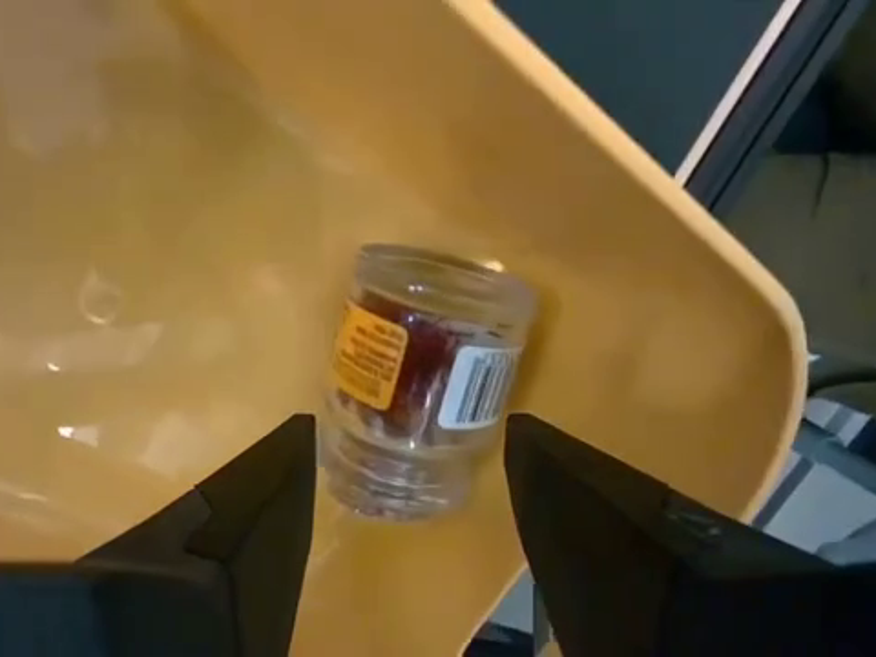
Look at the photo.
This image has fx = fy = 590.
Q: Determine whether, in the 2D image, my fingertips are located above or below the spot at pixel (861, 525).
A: Above
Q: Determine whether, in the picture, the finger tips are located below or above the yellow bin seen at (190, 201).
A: Below
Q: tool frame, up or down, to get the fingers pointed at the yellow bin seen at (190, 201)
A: Up
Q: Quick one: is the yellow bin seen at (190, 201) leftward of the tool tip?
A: Yep
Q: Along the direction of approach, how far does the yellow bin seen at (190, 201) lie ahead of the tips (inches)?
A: Roughly 1.5 in
